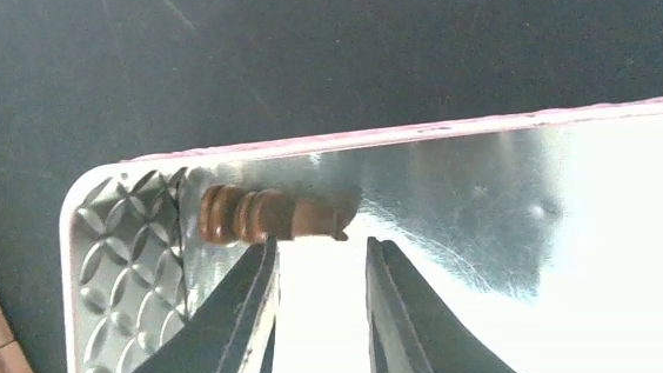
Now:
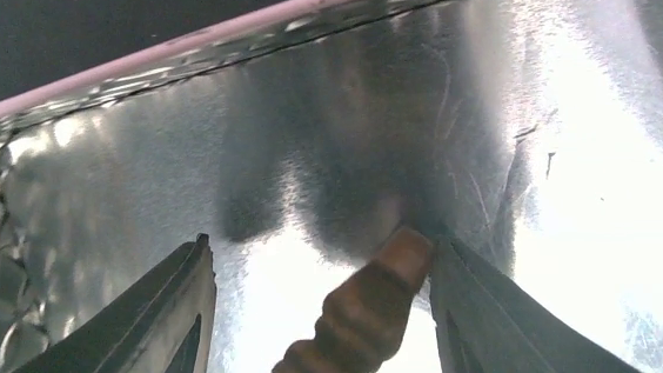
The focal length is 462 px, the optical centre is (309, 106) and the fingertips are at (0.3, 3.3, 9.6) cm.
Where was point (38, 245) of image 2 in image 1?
[194, 247]
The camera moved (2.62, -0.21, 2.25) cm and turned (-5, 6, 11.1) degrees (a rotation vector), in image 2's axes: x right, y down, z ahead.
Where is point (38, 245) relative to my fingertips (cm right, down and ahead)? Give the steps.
In image 1: (194, 247)
Lens distortion: small
With the camera's turn undone = (194, 247) rotated by (5, -6, -11.1) degrees = (171, 232)
Parallax in x = 171 - 38 = 133 px
Pixels from centre = 171 - 309 = -138 px
Depth = (focal length * move right - pixels from centre * move ahead) / parallax = (462 * 2.62 - (-138) * 2.25) / 133 = (1210.44 - (-310.5)) / 133 = 1520.94 / 133 = 11.4 cm
Right of the camera = (x - centre x) * depth / focal length = (38 - 309) * 11.4 / 462 = -6.7 cm
Down from the camera = (y - centre y) * depth / focal length = (245 - 106) * 11.4 / 462 = 3.4 cm
From the fingertips = (right, down, depth) - fingertips = (-6.7, 3.4, 11.4) - (0.3, 3.3, 9.6) = (-7.0, 0.1, 1.8) cm
Would closing now pinch that exact spot? no
